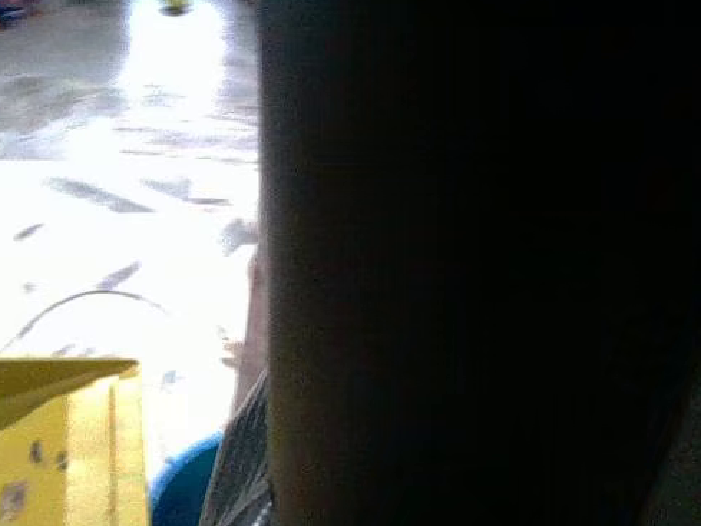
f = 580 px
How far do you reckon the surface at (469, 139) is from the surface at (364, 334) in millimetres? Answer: It comes to 26 mm.
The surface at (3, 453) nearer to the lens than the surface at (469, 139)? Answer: no
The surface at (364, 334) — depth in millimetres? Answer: Depth: 72 mm.
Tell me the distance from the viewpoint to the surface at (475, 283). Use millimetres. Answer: 67 mm.
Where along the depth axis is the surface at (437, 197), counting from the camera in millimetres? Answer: It's roughly 65 mm from the lens.
